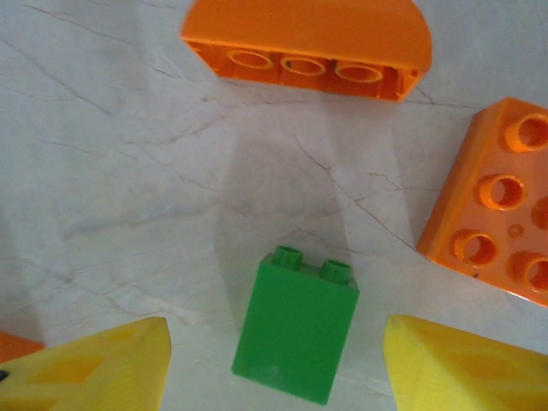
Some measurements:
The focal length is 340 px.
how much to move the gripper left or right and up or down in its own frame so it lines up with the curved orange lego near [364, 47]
right: 2.1 cm and up: 7.1 cm
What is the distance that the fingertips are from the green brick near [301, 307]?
approx. 1.3 cm
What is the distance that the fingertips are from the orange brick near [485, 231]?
approx. 6.2 cm
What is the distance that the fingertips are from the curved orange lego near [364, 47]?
approx. 7.7 cm
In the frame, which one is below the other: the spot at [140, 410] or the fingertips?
the spot at [140, 410]
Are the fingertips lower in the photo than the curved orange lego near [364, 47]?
yes
